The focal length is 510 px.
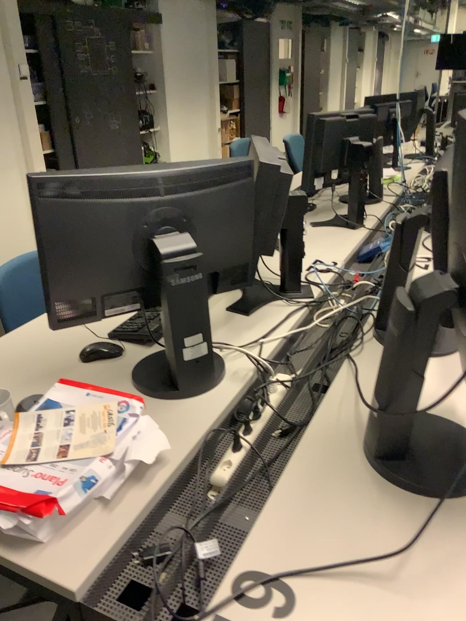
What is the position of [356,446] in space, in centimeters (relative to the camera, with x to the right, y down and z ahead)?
(26, 30, 108)

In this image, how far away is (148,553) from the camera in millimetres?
924

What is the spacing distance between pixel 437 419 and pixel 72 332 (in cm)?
103

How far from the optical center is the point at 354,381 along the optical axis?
129 cm

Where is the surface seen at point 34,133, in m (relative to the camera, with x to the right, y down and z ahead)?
(-1.57, -1.35, 4.09)

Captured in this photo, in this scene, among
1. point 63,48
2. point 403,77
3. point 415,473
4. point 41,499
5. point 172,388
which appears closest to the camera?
point 41,499

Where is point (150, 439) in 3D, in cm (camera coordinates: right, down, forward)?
(-16, 27, 103)

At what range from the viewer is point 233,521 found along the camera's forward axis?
1.00 m

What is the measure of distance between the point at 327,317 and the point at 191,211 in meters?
0.71

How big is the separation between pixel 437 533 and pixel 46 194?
976mm

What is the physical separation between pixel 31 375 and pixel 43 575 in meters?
0.64

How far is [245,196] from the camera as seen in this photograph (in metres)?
1.32

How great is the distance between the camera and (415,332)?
897 millimetres

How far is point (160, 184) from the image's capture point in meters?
1.18

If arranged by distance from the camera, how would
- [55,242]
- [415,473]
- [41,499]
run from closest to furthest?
[41,499] → [415,473] → [55,242]

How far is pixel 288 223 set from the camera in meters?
1.54

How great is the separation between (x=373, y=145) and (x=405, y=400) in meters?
1.85

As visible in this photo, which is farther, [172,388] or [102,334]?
[102,334]

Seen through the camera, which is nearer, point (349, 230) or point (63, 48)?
point (349, 230)

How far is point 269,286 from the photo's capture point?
6.14 ft

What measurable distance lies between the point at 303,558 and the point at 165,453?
0.36m

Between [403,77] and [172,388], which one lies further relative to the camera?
[403,77]

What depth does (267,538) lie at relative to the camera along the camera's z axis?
863 millimetres
